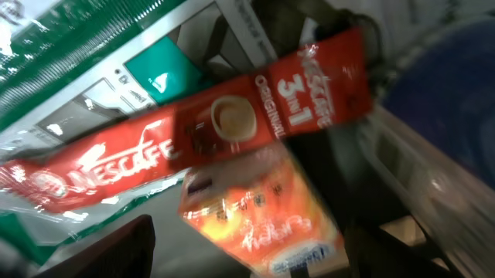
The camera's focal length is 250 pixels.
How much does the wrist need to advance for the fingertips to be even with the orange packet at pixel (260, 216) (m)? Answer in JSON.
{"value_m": 0.006}

